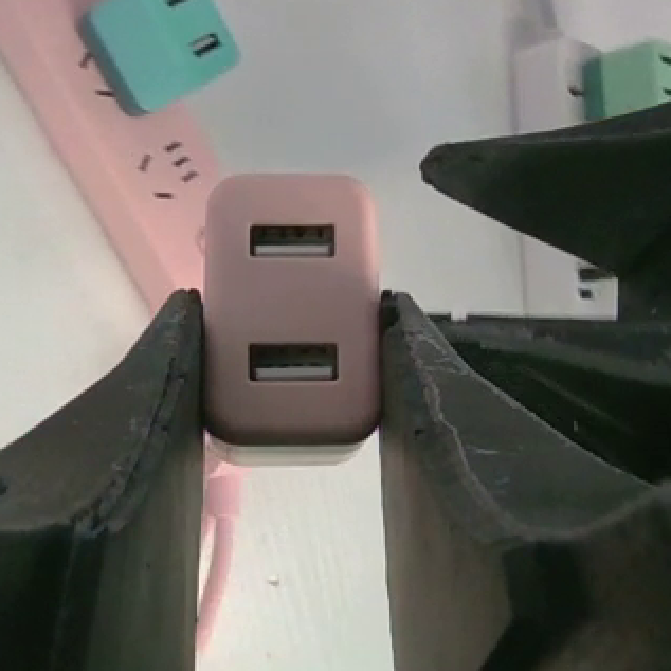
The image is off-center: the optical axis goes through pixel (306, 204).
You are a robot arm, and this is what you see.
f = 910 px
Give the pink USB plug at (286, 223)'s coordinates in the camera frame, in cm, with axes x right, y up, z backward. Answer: -0.3, -0.3, -13.2
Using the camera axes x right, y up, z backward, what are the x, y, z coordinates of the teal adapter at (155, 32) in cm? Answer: -4.9, 5.5, -29.2
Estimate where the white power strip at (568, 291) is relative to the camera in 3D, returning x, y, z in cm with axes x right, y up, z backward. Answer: 14.0, -4.6, -48.6
